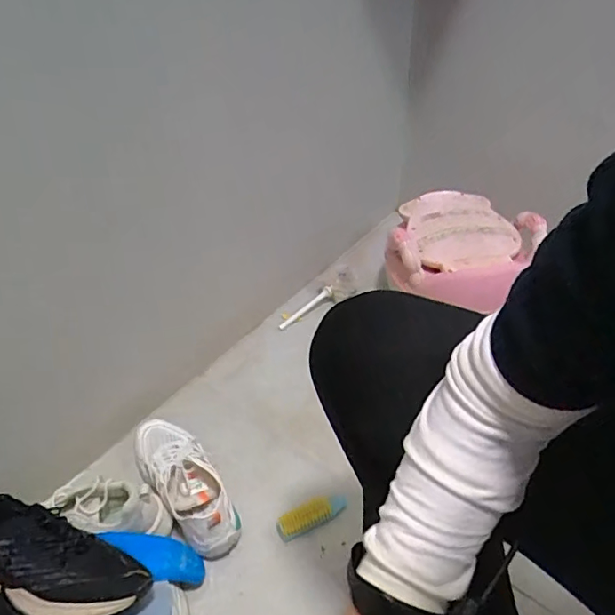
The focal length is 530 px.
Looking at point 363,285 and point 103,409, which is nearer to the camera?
point 103,409

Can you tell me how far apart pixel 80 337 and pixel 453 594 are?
713mm

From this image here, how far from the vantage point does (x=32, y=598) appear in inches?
25.80

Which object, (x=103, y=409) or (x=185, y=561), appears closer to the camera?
(x=185, y=561)

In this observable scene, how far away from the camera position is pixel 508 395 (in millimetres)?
360

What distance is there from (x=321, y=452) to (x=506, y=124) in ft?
4.006

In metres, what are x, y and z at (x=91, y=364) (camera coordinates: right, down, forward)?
(-0.382, 0.101, 0.935)

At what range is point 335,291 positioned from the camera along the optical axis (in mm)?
1233

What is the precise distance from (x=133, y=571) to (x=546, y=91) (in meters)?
1.685

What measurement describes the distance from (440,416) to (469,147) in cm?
140.2

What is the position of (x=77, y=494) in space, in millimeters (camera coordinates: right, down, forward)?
(-346, 282, 796)

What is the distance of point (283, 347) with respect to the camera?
1.143m

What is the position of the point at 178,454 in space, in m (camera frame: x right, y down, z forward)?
(-0.210, 0.239, 0.857)

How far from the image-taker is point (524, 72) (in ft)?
5.137

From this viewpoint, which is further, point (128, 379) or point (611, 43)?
point (611, 43)

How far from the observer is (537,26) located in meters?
1.520

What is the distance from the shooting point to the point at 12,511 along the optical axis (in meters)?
0.736

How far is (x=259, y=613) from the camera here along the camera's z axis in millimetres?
751

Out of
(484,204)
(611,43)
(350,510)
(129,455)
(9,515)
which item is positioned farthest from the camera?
(611,43)

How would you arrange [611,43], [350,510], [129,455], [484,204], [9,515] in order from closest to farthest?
[9,515] < [350,510] < [129,455] < [484,204] < [611,43]

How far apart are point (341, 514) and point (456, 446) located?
20.62 inches

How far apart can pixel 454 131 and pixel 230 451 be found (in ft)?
3.737

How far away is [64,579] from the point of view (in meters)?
0.662
